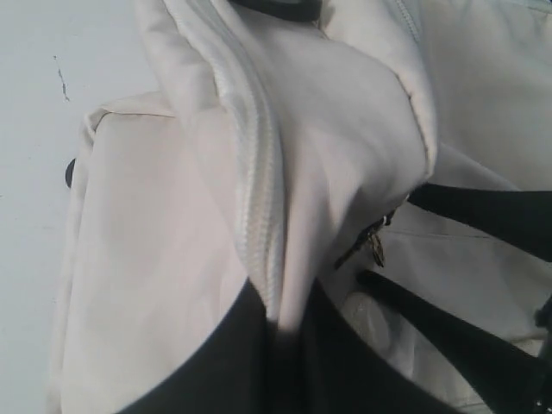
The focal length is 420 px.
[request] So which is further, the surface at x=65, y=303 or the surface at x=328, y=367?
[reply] The surface at x=65, y=303
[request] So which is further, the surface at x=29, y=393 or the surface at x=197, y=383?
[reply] The surface at x=29, y=393
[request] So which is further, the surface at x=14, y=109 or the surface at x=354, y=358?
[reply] The surface at x=14, y=109
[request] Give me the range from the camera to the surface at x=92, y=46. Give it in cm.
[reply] 37.9 centimeters
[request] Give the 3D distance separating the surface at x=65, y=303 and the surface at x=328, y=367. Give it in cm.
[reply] 25.0 centimeters
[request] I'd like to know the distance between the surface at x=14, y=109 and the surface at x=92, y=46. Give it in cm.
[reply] 9.1 centimeters
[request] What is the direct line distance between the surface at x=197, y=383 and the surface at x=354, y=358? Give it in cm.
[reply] 2.7 centimeters
